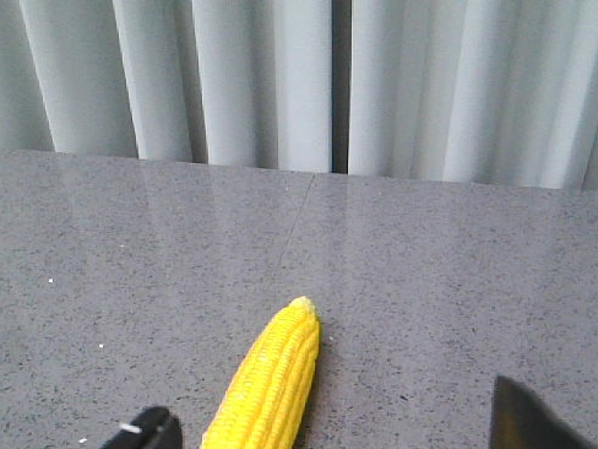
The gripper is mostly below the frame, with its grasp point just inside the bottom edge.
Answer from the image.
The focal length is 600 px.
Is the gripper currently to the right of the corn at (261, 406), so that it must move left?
yes
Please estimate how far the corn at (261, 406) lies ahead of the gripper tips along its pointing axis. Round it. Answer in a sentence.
Depth-wise, along the approach, the corn at (261, 406) lies in front of the fingers by 20 centimetres.
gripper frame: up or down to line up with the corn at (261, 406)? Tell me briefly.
Move down.
